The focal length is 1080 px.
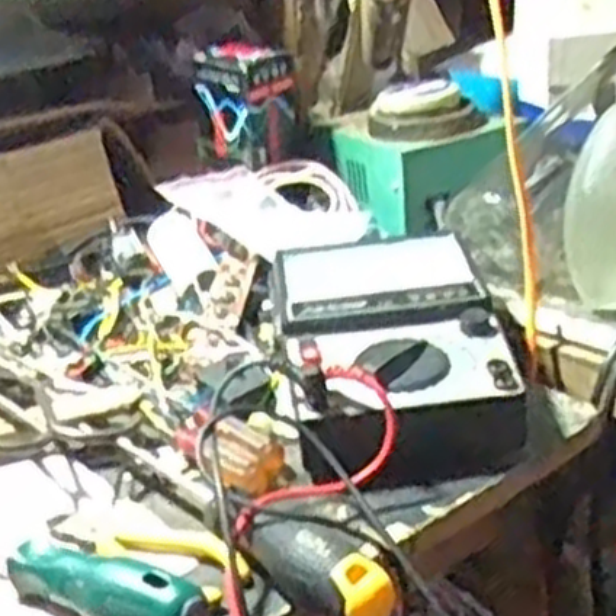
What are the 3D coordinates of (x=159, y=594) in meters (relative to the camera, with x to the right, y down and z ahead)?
(-0.056, 0.108, 0.412)

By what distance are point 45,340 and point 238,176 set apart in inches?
6.94

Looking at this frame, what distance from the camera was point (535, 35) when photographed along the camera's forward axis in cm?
86.9

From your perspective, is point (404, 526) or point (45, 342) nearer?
point (404, 526)

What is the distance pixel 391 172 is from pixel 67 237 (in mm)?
217

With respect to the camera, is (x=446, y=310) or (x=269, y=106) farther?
(x=269, y=106)

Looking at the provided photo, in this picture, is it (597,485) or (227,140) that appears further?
(227,140)

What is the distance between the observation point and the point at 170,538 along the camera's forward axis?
47.6 centimetres

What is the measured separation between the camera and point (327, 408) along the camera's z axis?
0.497 metres

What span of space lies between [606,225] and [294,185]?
0.767 feet

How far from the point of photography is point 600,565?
0.597 meters

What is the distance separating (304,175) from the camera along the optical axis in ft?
2.438

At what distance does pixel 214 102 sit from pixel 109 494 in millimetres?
318

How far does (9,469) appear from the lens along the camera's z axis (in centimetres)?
53.9

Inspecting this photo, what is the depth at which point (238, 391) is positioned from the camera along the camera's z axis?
0.570m

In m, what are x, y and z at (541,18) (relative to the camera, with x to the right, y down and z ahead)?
(0.188, -0.234, 0.862)

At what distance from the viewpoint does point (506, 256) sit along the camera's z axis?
646 mm

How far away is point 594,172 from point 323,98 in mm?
302

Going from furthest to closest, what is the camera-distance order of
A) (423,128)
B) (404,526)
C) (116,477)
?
(423,128) → (116,477) → (404,526)

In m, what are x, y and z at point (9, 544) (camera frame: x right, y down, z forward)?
(-0.133, 0.105, 0.485)

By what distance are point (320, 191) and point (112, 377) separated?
0.214 meters

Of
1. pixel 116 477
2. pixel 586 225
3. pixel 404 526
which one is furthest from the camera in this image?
pixel 586 225

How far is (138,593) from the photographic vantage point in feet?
1.353
